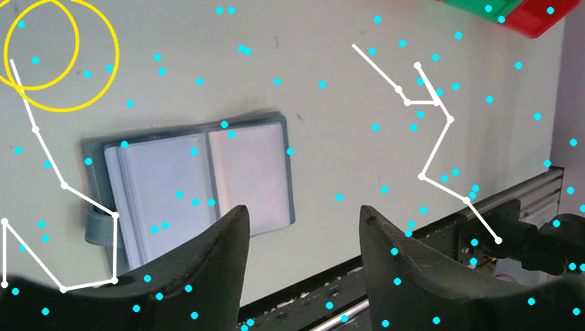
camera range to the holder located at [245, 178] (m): 0.299
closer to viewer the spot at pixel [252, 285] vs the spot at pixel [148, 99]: spot at pixel [148, 99]
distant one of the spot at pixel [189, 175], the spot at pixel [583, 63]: spot at pixel [583, 63]
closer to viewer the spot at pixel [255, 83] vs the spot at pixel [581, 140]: spot at pixel [255, 83]
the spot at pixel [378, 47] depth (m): 0.374
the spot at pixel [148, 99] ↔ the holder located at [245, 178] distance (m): 0.096
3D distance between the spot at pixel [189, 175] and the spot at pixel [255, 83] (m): 0.096
